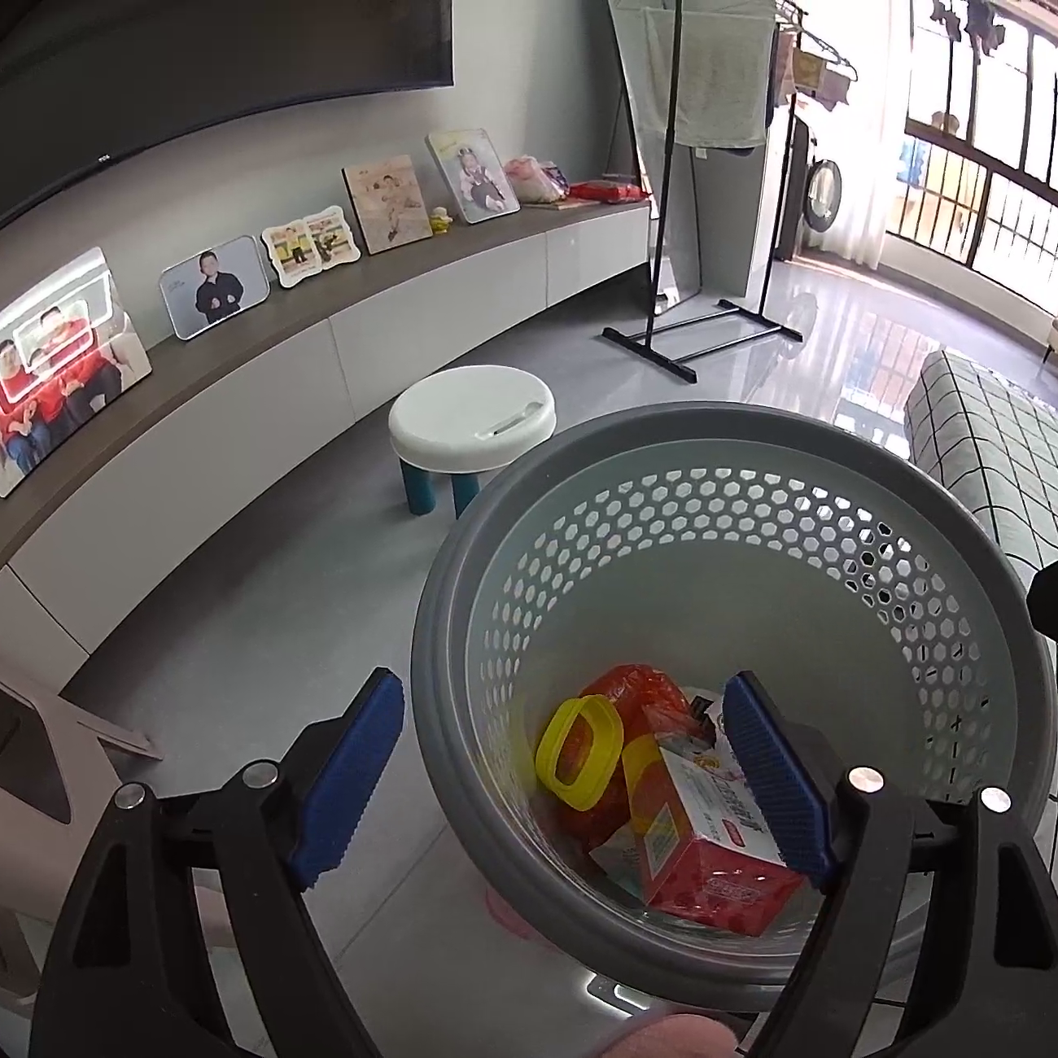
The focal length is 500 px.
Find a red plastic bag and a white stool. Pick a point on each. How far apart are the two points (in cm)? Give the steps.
Red plastic bag: pixel (634, 692), depth: about 33.2 cm
White stool: pixel (473, 420), depth: about 68.8 cm
Gap in the image plane: about 33.1 cm
Depth gap = 68.8 - 33.2 = 35.6 cm
Distance = sqrt(gap in the image plane^2 + depth gap^2) = sqrt(33.1^2 + 35.6^2) = 48.6 cm
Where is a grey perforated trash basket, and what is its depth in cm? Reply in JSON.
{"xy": [736, 456], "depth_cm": 25.8}
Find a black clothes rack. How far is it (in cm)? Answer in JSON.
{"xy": [687, 326], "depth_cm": 142.7}
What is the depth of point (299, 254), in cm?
63.9
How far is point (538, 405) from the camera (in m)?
0.717
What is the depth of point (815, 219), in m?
2.098
